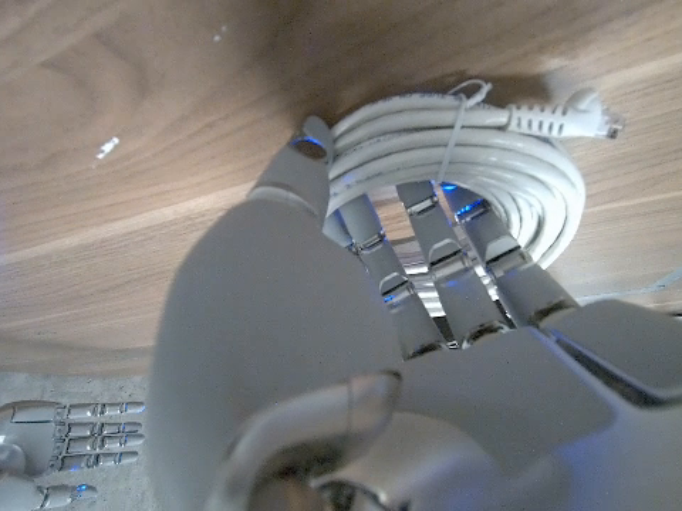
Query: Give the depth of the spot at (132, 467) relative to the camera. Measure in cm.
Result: That's 98 cm.
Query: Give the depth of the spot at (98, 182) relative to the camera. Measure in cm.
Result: That's 17 cm.
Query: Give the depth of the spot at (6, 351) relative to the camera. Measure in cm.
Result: That's 54 cm.
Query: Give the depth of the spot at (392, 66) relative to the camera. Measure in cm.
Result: That's 11 cm.
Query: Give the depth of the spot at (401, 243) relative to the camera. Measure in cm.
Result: That's 22 cm.
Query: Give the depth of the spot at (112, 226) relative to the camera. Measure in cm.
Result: That's 20 cm.
